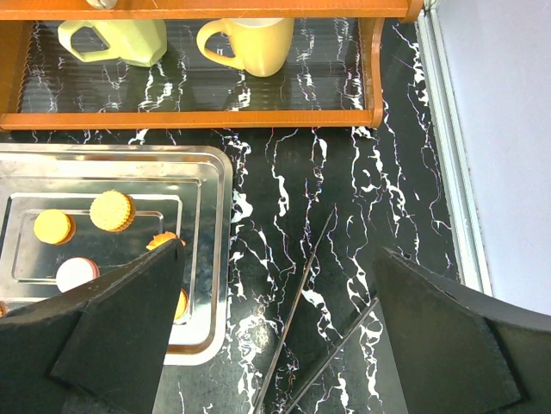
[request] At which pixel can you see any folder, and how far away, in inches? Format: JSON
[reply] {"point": null, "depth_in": null}
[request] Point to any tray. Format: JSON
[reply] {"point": [215, 259]}
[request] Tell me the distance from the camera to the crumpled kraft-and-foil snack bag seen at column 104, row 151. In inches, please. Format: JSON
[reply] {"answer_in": null}
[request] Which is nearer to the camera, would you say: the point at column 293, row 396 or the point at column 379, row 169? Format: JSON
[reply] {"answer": "point at column 293, row 396"}
